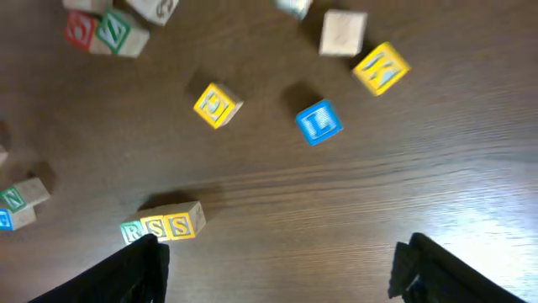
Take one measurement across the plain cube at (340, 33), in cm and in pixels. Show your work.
True span ≈ 3.3 cm
Edge pixels: (322, 31), (363, 36)
Apparent span = √((363 − 322)² + (36 − 31)²) = 41 px
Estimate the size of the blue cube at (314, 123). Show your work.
True span ≈ 3.2 cm
Edge pixels: (302, 131), (335, 113)
Apparent span = √((335 − 302)² + (131 − 113)²) = 38 px
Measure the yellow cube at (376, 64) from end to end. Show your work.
True span ≈ 3.1 cm
Edge pixels: (368, 54), (393, 83)
Apparent span = √((393 − 368)² + (83 − 54)²) = 38 px
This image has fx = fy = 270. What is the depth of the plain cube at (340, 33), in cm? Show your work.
Distance from the camera = focal length × true span / apparent span = 270 × 3.3 / 41 = 21.7 cm
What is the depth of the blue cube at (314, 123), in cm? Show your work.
Distance from the camera = focal length × true span / apparent span = 270 × 3.2 / 38 = 22.7 cm
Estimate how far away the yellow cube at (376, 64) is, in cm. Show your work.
Distance from the camera = focal length × true span / apparent span = 270 × 3.1 / 38 = 22.0 cm
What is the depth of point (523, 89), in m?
0.230
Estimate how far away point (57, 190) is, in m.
0.357
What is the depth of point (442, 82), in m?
0.240
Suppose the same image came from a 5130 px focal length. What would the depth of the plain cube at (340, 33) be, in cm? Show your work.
Distance from the camera = focal length × true span / apparent span = 5130 × 3.3 / 41 = 412.9 cm
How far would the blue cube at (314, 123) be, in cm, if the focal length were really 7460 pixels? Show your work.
Distance from the camera = focal length × true span / apparent span = 7460 × 3.2 / 38 = 628.2 cm
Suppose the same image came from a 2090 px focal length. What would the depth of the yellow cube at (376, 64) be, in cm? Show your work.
Distance from the camera = focal length × true span / apparent span = 2090 × 3.1 / 38 = 170.5 cm
